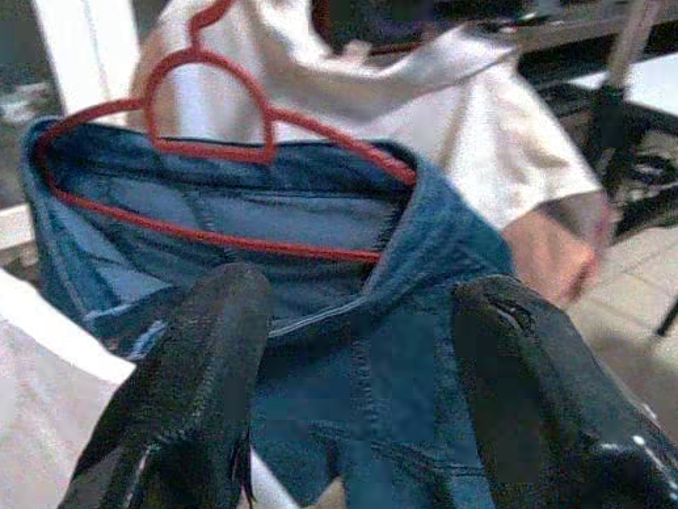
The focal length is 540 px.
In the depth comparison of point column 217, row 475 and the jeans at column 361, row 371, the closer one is point column 217, row 475.
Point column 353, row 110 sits 360 millimetres from the camera.
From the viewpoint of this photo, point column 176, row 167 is 306 millimetres away.
